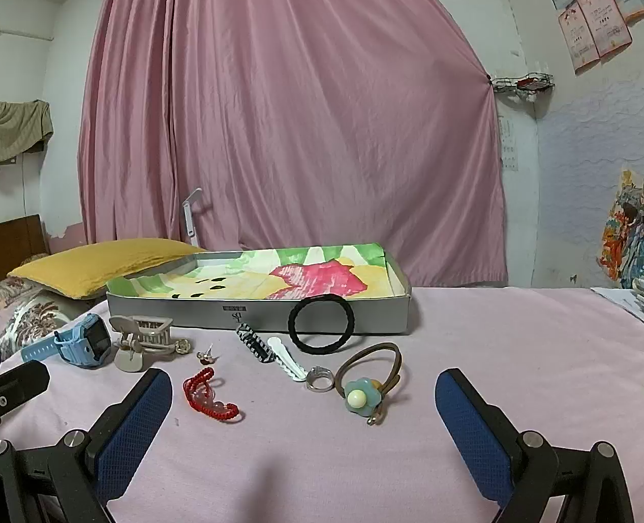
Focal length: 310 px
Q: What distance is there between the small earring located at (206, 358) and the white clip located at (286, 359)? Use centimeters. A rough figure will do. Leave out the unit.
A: 7
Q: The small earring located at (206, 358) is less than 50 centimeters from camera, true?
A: yep
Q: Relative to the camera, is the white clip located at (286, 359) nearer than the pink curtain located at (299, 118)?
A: yep
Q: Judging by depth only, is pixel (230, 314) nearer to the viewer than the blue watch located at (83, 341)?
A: nope
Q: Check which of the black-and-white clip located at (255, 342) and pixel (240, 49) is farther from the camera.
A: pixel (240, 49)
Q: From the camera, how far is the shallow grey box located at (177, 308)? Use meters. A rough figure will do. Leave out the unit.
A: 0.29
